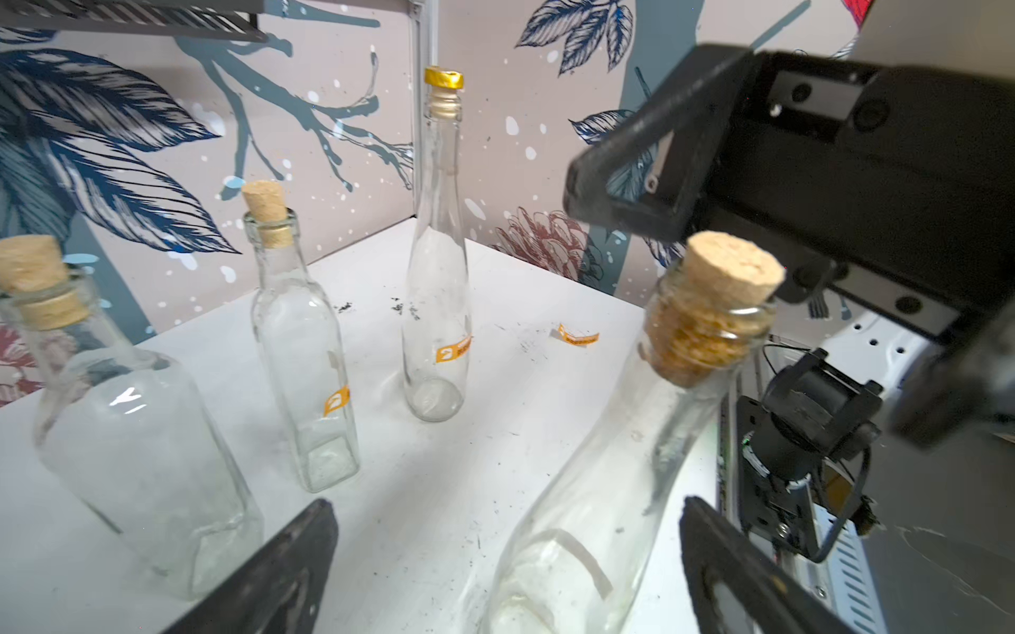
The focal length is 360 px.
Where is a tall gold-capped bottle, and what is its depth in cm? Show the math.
Position in the image: (436, 274)
Endpoints: (428, 66), (439, 421)
Size in pixels = √((439 − 428)² + (421 − 66)²) = 355 px
Real size ≈ 33.7 cm
Depth = focal length × real size / size in pixels = 360 × 33.7 / 355 = 34.2 cm
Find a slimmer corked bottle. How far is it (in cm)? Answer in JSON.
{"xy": [304, 356], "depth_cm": 26.2}
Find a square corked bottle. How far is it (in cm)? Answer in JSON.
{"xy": [138, 438], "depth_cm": 18.9}
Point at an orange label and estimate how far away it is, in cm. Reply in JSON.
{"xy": [337, 400], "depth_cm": 29.9}
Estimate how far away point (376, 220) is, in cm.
81.4
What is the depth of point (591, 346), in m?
0.582
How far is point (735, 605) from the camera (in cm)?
7.1
